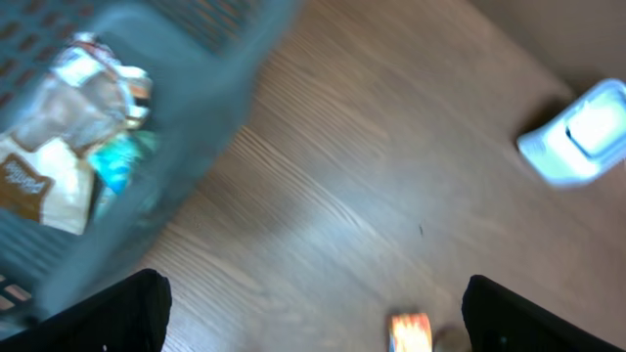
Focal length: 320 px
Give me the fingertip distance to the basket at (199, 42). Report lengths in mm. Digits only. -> 410
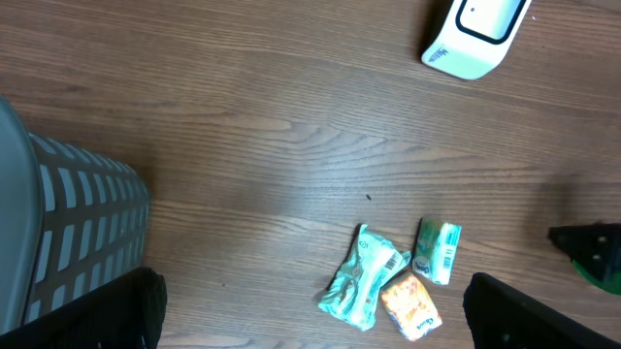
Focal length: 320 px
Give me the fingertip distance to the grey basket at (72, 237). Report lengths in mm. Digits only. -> 174
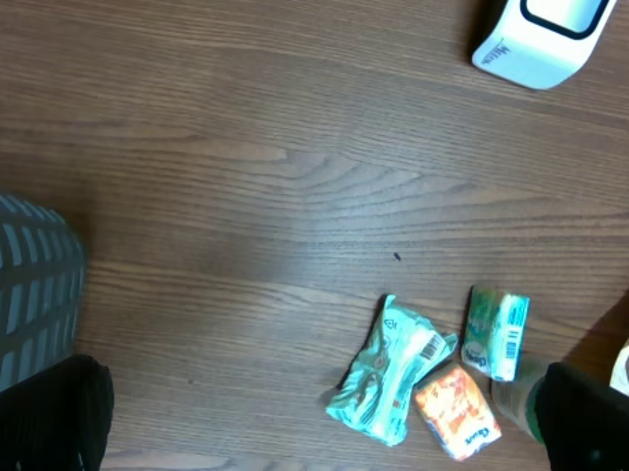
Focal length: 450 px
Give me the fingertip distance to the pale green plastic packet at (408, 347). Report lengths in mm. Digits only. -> 320
